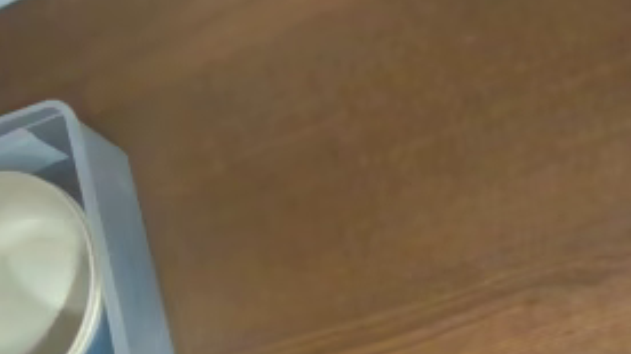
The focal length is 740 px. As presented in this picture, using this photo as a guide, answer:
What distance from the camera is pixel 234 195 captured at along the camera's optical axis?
0.588 meters

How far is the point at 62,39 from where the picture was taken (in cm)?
67.8

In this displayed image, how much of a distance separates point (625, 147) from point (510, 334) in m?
0.151

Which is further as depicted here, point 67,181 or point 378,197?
point 67,181

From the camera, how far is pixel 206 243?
58.5 centimetres

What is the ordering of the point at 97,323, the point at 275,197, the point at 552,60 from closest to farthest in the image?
the point at 97,323 < the point at 552,60 < the point at 275,197

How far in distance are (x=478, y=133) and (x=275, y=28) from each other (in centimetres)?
19.2

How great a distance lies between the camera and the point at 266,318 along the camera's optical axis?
1.823 feet

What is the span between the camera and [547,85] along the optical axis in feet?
1.750

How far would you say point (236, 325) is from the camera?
561mm

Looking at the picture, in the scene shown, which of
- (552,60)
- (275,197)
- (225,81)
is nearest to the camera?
(552,60)

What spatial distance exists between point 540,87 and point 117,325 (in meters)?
0.337

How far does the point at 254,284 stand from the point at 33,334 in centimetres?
17.6

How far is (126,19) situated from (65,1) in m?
0.073

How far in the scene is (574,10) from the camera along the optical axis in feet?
1.774

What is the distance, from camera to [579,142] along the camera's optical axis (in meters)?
0.517

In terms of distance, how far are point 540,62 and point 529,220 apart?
11.8cm

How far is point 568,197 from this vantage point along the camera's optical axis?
51.0 cm

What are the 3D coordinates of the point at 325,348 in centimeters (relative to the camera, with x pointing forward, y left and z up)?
(53.7, -0.8, -12.3)

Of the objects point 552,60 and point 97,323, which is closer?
point 97,323

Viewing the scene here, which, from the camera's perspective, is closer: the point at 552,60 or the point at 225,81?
the point at 552,60

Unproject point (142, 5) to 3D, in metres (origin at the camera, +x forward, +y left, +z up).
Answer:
(0.660, 0.153, 0.153)

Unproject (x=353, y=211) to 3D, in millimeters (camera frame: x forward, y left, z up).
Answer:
(555, -29, -25)
